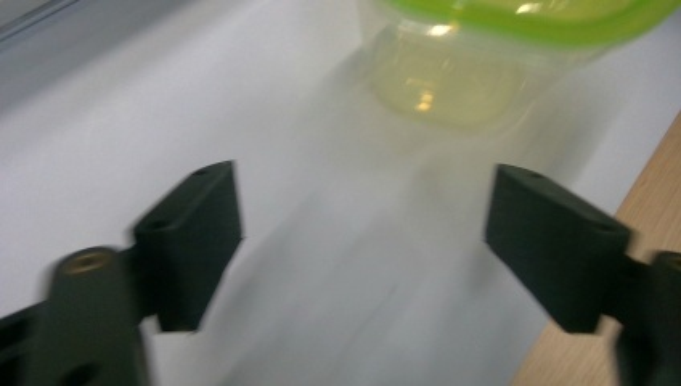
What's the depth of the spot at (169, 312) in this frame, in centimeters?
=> 7.3 cm.
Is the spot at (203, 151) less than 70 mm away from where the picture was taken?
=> No.
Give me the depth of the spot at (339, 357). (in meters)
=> 0.110 m.
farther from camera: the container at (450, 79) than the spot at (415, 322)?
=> Yes.
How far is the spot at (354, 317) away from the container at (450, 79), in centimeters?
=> 11.2 cm.
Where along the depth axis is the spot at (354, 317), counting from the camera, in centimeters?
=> 11.5 cm.
